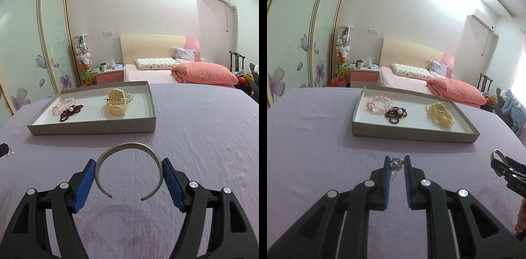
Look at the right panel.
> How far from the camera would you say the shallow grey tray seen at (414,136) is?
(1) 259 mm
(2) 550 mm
1
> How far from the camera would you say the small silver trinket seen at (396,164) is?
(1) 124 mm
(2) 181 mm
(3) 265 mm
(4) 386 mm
1
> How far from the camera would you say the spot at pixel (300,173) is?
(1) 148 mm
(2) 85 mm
1
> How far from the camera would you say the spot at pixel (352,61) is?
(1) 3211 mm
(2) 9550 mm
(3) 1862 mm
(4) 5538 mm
3
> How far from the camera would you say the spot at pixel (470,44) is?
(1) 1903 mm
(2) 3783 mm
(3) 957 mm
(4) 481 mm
1
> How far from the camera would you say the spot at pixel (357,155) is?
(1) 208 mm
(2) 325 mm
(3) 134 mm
1
